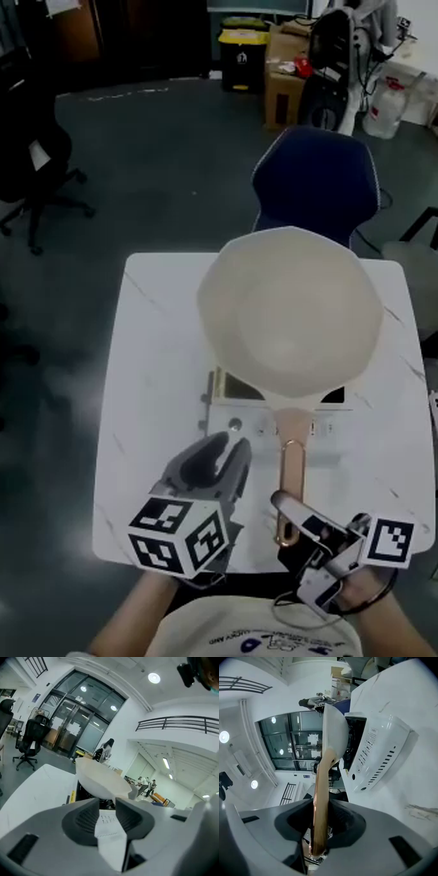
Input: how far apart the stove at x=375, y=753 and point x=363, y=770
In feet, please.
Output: 0.2
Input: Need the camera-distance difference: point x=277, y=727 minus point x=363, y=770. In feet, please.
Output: 7.2
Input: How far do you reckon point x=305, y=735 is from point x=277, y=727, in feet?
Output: 5.1
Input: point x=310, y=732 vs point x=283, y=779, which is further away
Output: point x=283, y=779
